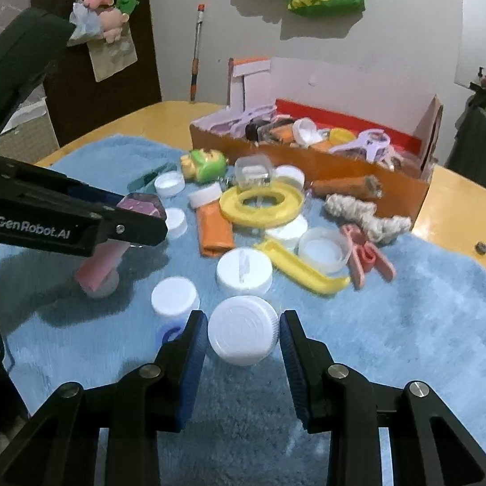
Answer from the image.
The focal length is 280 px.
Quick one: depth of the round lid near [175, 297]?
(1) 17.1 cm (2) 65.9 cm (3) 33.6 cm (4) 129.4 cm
(1)
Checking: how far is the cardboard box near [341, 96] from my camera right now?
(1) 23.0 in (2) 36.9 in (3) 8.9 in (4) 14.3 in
(4)
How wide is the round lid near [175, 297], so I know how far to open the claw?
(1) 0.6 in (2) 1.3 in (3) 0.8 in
(2)
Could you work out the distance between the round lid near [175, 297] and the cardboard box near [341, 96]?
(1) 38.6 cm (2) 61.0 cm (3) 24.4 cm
(1)
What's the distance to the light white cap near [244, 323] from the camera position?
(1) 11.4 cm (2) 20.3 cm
(1)
